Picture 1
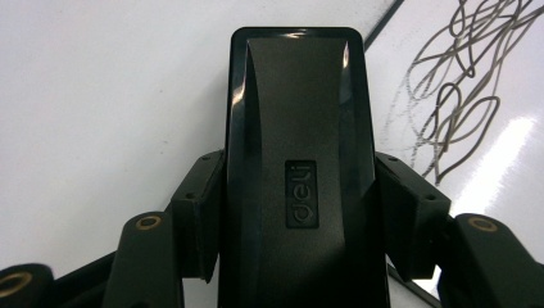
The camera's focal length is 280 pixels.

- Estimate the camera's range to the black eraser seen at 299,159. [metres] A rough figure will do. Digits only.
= 0.08
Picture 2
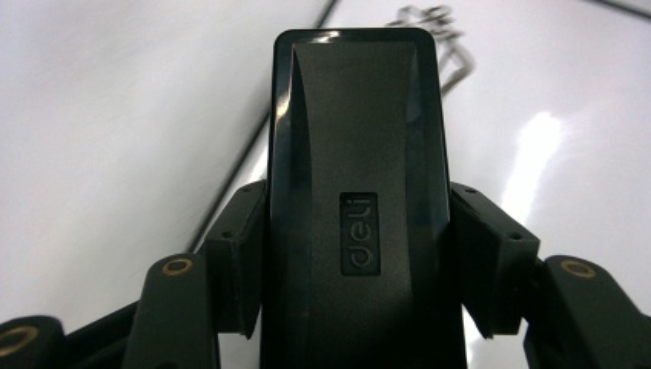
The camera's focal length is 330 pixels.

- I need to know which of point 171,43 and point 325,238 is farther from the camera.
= point 171,43
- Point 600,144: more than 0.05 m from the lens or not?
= Yep
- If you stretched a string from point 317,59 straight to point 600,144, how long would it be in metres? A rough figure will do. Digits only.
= 0.11
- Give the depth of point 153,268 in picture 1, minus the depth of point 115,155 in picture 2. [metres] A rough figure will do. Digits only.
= -0.08
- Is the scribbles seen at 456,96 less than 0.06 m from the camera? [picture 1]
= Nope
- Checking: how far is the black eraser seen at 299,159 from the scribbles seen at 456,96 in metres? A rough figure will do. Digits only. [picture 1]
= 0.09
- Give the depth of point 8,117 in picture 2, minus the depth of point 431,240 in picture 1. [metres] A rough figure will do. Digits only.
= 0.07
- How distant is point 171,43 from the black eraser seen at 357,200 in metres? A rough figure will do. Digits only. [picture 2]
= 0.12
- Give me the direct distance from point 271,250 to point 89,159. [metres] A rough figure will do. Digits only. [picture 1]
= 0.11
